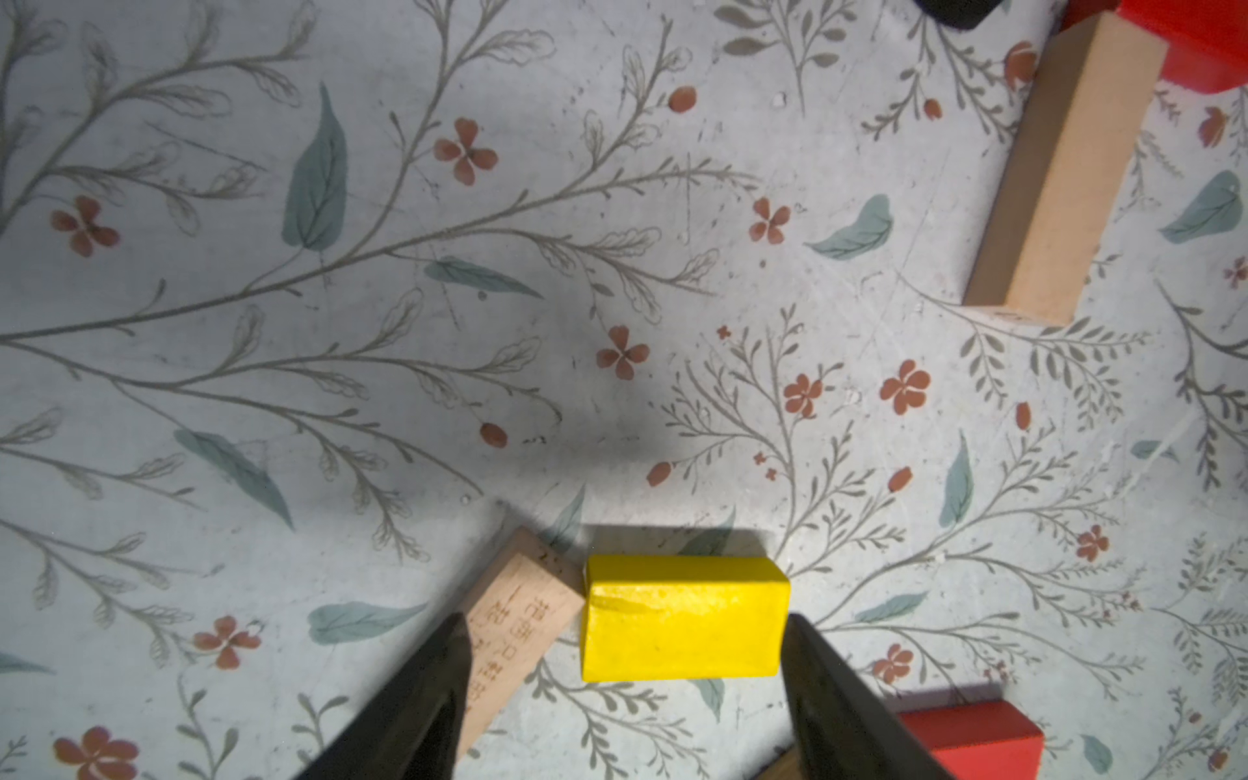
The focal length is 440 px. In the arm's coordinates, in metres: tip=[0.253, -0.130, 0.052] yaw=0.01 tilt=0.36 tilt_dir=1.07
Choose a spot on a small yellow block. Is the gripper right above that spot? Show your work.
Small yellow block: pixel (682, 619)
Spot straight below the gripper: (604, 564)
Error right in the image: about 0.022 m
Error up in the image: about -0.015 m
Image right, in the arm's axes = (cos(yaw), sin(yaw)) = (cos(0.01), sin(0.01)) = (1.000, 0.010)
Image up, in the arm's axes = (-sin(yaw), cos(yaw)) = (-0.010, 1.000)
Move = error right * image right + error up * image up = 0.022 * (1.000, 0.010) + (-0.015) * (-0.010, 1.000) = (0.022, -0.015) m
New position = tip + move = (0.253, -0.130) + (0.022, -0.015) = (0.275, -0.145) m
Distance to move = sqrt(0.022^2 + (-0.015)^2) = 0.027 m
Lined up (within 0.02 m)? 0.027 >= 0.02, so no
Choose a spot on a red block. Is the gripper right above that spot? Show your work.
Red block: pixel (985, 743)
Spot straight below the gripper: (604, 564)
Error right in the image: about 0.134 m
Error up in the image: about -0.076 m
Image right, in the arm's axes = (cos(yaw), sin(yaw)) = (cos(0.01), sin(0.01)) = (1.000, 0.010)
Image up, in the arm's axes = (-sin(yaw), cos(yaw)) = (-0.010, 1.000)
Move = error right * image right + error up * image up = 0.134 * (1.000, 0.010) + (-0.076) * (-0.010, 1.000) = (0.135, -0.075) m
New position = tip + move = (0.253, -0.130) + (0.135, -0.075) = (0.388, -0.205) m
Distance to move = sqrt(0.135^2 + (-0.075)^2) = 0.154 m
Lined up (within 0.02 m)? 0.154 >= 0.02, so no
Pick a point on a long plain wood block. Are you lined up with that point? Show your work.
Long plain wood block: pixel (1098, 71)
Spot straight below the gripper: (604, 564)
Error right in the image: about 0.134 m
Error up in the image: about 0.124 m
Image right, in the arm's axes = (cos(yaw), sin(yaw)) = (cos(0.01), sin(0.01)) = (1.000, 0.010)
Image up, in the arm's axes = (-sin(yaw), cos(yaw)) = (-0.010, 1.000)
Move = error right * image right + error up * image up = 0.134 * (1.000, 0.010) + 0.124 * (-0.010, 1.000) = (0.133, 0.125) m
New position = tip + move = (0.253, -0.130) + (0.133, 0.125) = (0.386, -0.005) m
Distance to move = sqrt(0.133^2 + 0.125^2) = 0.183 m
Lined up (within 0.02 m)? 0.183 >= 0.02, so no
